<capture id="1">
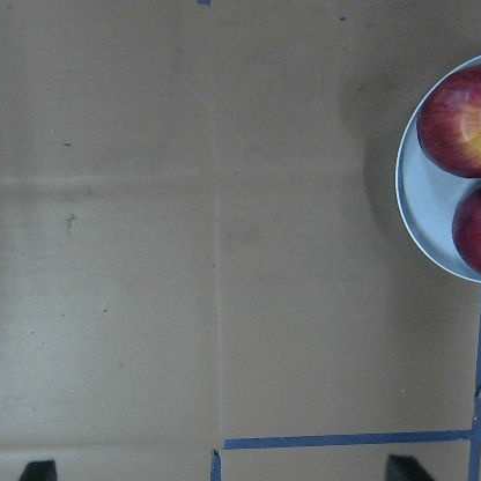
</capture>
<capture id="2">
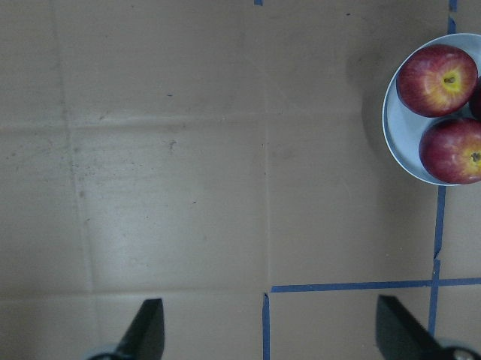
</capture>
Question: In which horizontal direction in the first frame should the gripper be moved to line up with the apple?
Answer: right

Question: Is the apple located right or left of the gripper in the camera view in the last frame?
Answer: right

